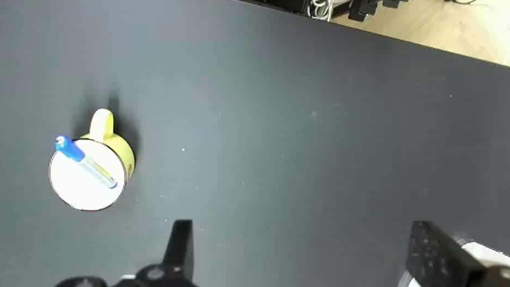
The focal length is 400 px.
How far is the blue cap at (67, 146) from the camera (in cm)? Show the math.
Physical span ≈ 3.8 cm
Endpoints: (55, 139), (84, 156)
Span in pixels = √((84 - 55)² + (156 - 139)²) = 34 px
Distance from the camera = focal length · physical span / span in pixels = 400 · 3.8 / 34 = 44.7 cm
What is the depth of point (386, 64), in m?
0.557
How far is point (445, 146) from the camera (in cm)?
59.7
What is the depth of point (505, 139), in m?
0.595
